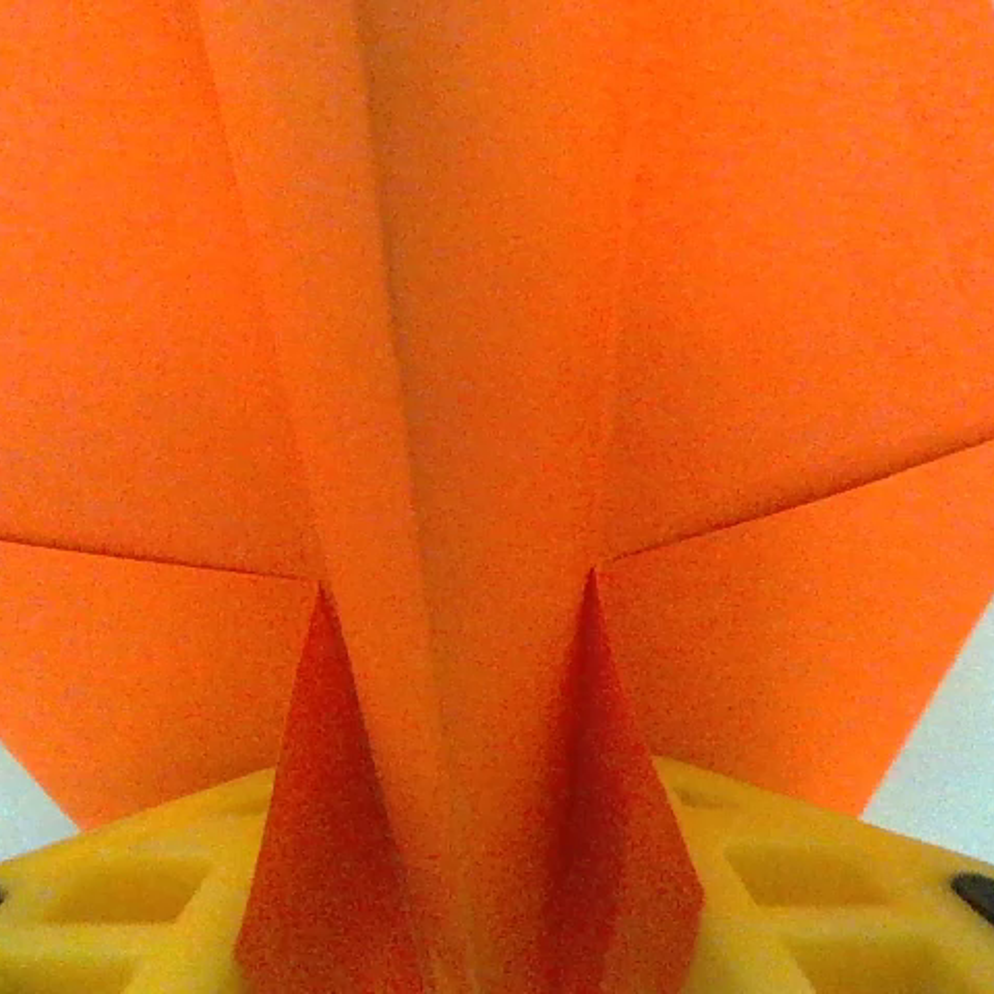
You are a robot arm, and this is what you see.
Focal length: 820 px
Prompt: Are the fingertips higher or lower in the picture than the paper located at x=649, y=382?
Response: In the picture, the fingertips appear lower than the paper located at x=649, y=382.

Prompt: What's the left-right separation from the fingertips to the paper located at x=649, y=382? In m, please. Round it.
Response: I need to move sideways to line up with the paper located at x=649, y=382, and the move is 0.02 m right.

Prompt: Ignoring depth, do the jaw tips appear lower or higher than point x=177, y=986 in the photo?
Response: The jaw tips are higher in the photo.

